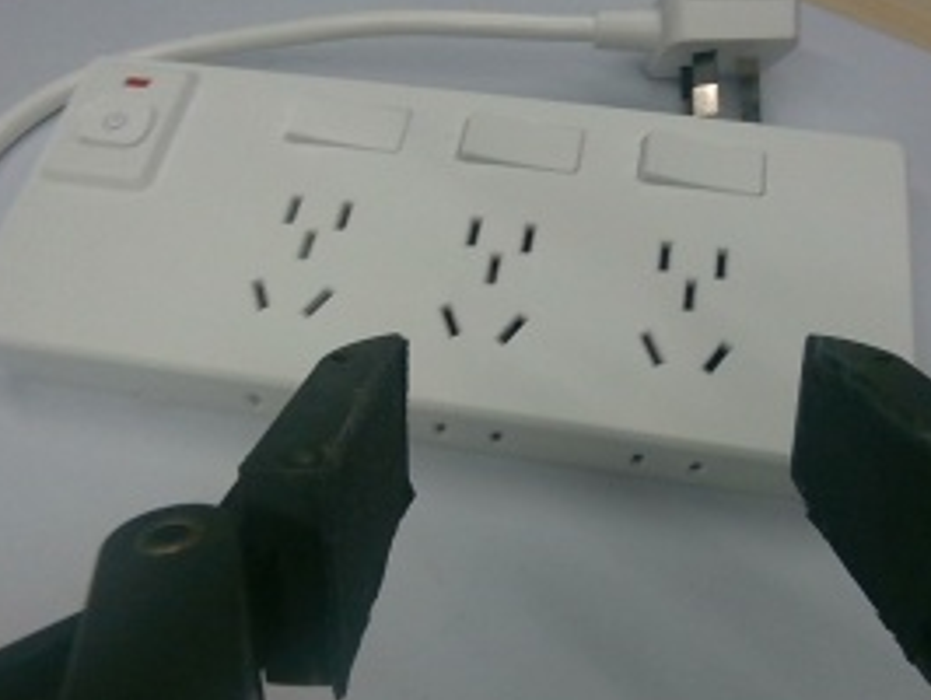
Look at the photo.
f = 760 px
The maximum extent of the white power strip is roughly 21.0 centimetres.
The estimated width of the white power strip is 8.8 centimetres.
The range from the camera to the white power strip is 17.3 centimetres.
